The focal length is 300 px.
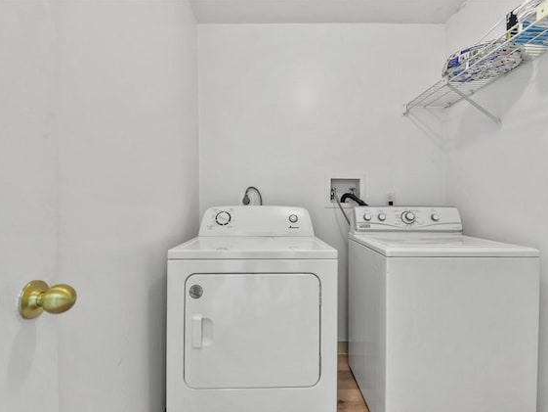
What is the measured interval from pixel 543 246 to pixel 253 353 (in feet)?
4.09

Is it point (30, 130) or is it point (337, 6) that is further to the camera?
point (337, 6)

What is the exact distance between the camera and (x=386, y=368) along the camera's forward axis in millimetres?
1115

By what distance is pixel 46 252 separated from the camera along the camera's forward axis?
19.3 inches

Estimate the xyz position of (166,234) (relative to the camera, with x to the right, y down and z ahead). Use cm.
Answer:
(-50, 13, 139)

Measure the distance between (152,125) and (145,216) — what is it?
39 cm

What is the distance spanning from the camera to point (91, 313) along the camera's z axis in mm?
809

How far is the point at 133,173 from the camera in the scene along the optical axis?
1.06m

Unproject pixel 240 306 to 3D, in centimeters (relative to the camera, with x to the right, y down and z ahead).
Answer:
(-12, 38, 111)

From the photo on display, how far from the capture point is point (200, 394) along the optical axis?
1.11 m

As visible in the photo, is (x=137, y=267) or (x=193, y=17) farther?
(x=193, y=17)

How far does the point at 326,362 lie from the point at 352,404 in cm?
46

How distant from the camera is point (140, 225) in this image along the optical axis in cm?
111

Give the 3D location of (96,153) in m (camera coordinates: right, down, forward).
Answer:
(-0.51, -0.15, 0.85)

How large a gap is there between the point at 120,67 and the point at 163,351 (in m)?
1.18

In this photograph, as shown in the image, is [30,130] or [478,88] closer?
[30,130]

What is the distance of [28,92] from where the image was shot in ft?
1.46

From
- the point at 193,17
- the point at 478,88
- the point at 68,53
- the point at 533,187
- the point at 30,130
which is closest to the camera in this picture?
the point at 30,130

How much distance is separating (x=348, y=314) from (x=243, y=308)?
100cm

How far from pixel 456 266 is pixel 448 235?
2.09 ft

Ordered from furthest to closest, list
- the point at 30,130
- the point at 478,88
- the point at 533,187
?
the point at 478,88
the point at 533,187
the point at 30,130

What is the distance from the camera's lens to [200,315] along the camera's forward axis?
111cm

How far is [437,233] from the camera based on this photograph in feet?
5.56
